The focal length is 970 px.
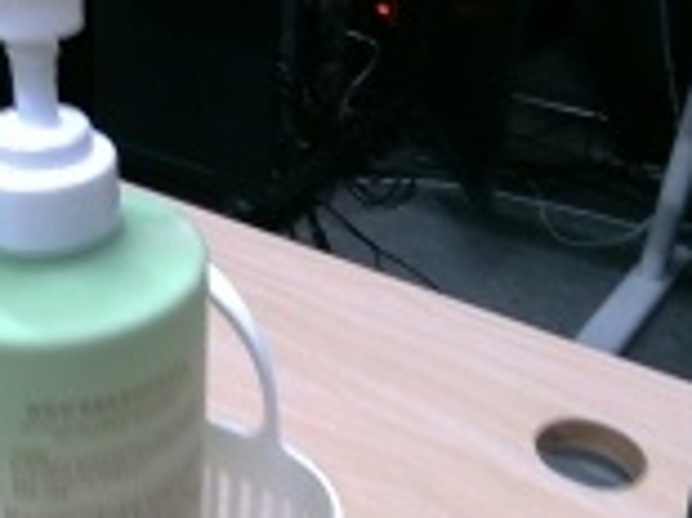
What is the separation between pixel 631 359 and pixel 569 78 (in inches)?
33.41

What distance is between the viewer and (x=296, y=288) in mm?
579

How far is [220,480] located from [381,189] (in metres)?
1.808

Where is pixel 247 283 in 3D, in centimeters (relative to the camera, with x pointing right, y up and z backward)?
(-5.9, -1.5, -57.8)

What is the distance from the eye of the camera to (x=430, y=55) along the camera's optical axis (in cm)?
210.2

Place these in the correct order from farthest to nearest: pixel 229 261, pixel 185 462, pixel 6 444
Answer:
pixel 229 261
pixel 185 462
pixel 6 444

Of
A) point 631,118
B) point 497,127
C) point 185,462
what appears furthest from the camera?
point 631,118

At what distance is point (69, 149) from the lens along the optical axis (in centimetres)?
21.4

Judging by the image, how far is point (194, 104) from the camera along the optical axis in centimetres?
175.8

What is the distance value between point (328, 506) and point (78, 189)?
13.5 centimetres

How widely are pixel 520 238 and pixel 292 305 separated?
1461 mm

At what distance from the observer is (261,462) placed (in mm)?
325

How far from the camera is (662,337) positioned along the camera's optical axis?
5.564 ft

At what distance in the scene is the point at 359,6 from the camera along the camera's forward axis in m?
2.133

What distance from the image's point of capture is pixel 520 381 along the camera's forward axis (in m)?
0.517

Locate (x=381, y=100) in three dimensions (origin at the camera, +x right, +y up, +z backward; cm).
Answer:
(7.0, 35.0, -222.3)

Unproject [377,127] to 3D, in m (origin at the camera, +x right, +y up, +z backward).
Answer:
(0.060, 0.287, -2.193)

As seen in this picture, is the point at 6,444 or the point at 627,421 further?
the point at 627,421

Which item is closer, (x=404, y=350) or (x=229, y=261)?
(x=404, y=350)

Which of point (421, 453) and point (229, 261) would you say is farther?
point (229, 261)

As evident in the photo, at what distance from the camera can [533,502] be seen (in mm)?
439

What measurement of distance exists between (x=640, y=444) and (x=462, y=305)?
0.432ft

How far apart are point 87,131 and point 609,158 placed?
212.2 centimetres
